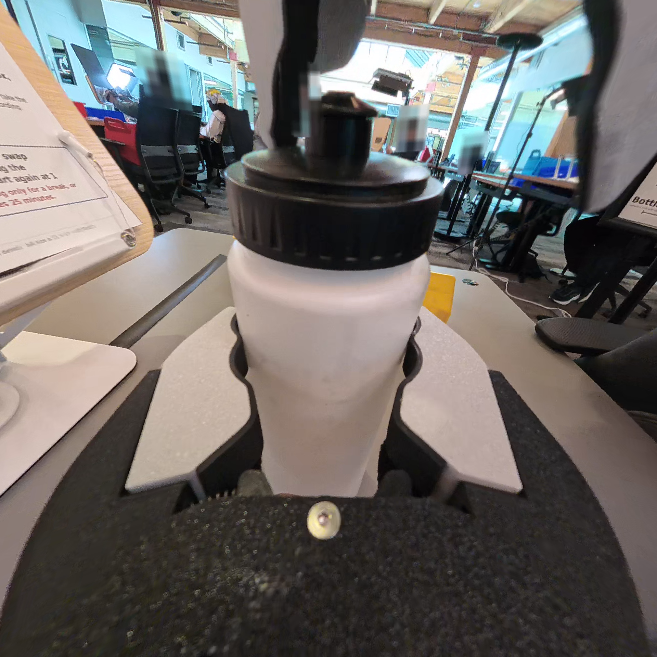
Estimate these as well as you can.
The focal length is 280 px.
Work out whether the grey desk at [498, 330] or the black ribbed lid at [330, 220] is the more distant one. Reply in plain English.
Answer: The more distant is the grey desk.
Which is closer to the camera if you compare the spot at pixel [483, 559] and the yellow bin at [439, 295]? Reply in plain English.
Answer: The spot at pixel [483, 559] is closer to the camera.
depth from camera for the spot at pixel [337, 226]
Reply in plain English.
Answer: Estimated at 6.4 cm.
What's the depth to the white bottle at [327, 348]? Reply in plain English.
Answer: I'd estimate 8.4 cm.
Which one is farther, camera-wise: the spot at pixel [226, 199] or the spot at pixel [653, 348]? Reply in plain English.
Answer: The spot at pixel [226, 199] is further.
I'm wondering how far the spot at pixel [368, 569] is from the yellow bin at [439, 295]. Reply in plain English.
Answer: Roughly 34.5 cm.
